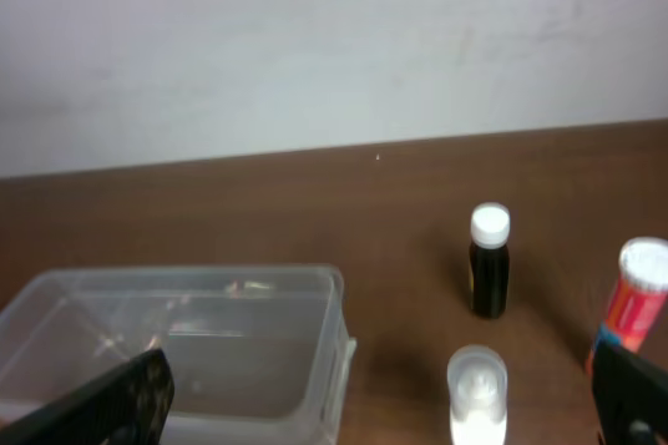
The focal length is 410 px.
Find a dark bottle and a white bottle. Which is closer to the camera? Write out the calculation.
Dark bottle: pixel (489, 256), depth: about 33.3 cm
White bottle: pixel (475, 372), depth: about 20.3 cm
Compare the depths: 20.3 < 33.3
Closer to the camera: white bottle
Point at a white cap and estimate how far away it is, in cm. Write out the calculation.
Pixel: (491, 216)
Opposite edges: (490, 203), (490, 248)
Apparent span = 248 - 203 = 45 px
Real span: about 3.7 cm
Distance = focal length * real span / apparent span = 410 * 3.7 / 45 = 33.7 cm
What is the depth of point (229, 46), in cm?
58.6
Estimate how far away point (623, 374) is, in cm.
8.2
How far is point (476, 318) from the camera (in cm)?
38.6
